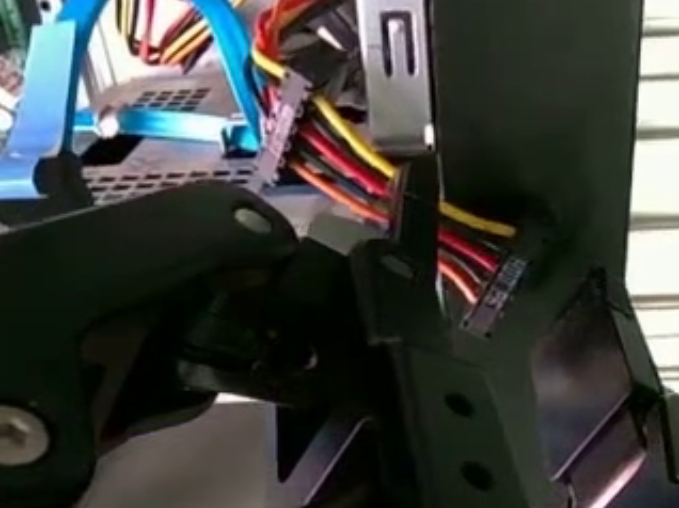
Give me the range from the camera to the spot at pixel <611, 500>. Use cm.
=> Somewhere near 11 centimetres.
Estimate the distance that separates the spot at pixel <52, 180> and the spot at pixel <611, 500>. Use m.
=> They're about 0.09 metres apart.
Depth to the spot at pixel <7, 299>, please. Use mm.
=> Around 81 millimetres.
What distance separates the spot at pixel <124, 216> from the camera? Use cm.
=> I'd estimate 10 centimetres.
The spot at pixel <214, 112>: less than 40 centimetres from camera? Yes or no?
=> yes
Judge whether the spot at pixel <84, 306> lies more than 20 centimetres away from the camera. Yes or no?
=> no
